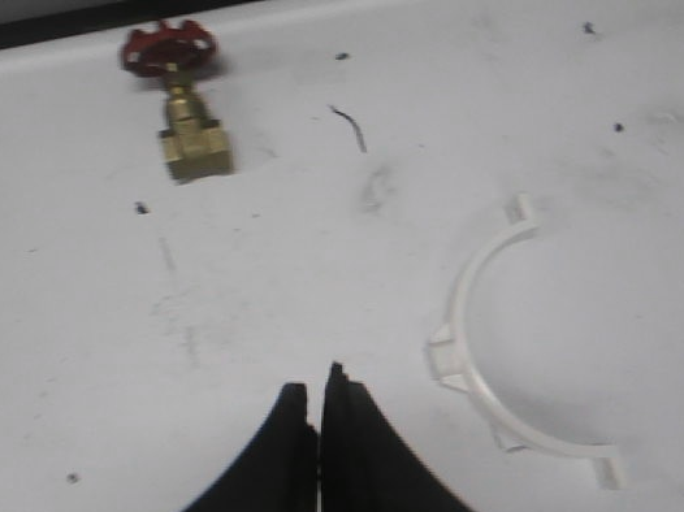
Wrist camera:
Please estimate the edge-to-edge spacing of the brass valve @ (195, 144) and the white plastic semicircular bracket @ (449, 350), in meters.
0.133
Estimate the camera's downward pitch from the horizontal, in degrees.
71
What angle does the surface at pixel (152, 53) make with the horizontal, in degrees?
85
